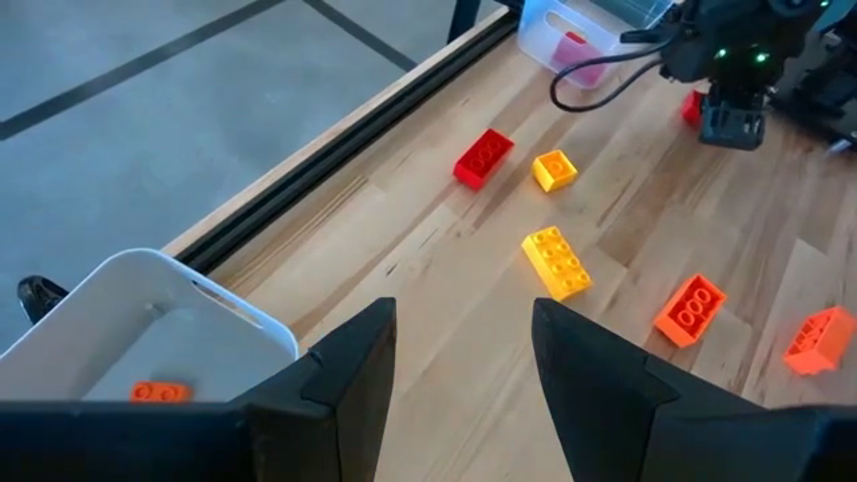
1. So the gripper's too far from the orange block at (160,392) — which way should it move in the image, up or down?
down
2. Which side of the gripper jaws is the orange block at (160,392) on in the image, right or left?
left
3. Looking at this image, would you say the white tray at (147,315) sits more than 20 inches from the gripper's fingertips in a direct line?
nope
